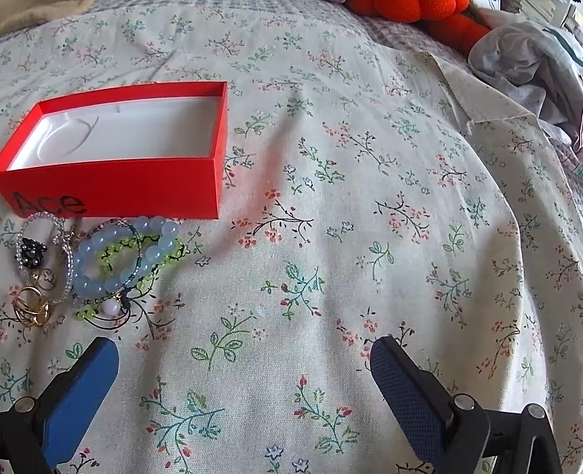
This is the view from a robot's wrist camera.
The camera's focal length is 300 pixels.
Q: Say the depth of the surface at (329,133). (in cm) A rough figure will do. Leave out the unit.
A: 29
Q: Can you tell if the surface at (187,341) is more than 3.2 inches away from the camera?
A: Yes
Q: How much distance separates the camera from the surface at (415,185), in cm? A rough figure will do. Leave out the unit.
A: 27
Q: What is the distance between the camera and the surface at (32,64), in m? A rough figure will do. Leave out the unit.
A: 0.32
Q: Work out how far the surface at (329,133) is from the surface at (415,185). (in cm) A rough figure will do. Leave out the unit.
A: 10
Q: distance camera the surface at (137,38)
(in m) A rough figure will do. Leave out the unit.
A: 0.35
